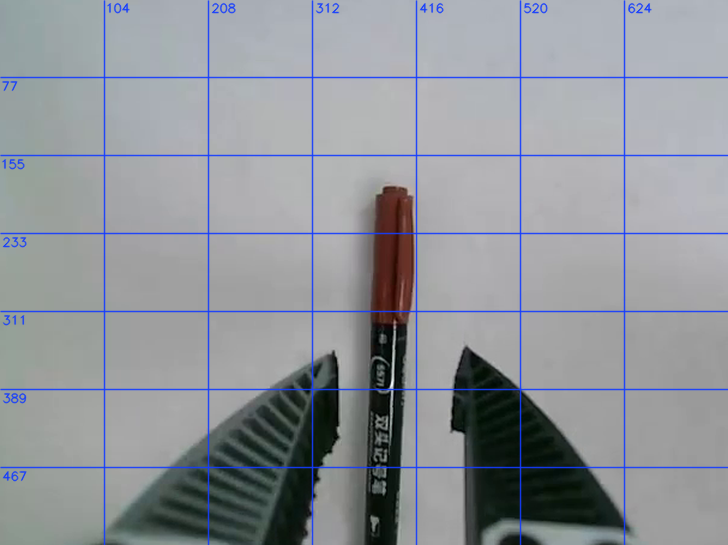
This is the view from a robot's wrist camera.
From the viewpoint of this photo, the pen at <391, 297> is 178 mm away.
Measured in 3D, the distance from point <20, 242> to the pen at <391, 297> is 140 mm.
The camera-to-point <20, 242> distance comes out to 203 mm.
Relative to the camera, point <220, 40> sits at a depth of 196 mm.
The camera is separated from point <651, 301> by 184 mm.
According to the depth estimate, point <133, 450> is 201 mm from the camera.
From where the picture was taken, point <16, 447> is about 205 mm away.
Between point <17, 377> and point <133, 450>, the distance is 52 mm.
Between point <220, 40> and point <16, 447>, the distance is 169 mm.
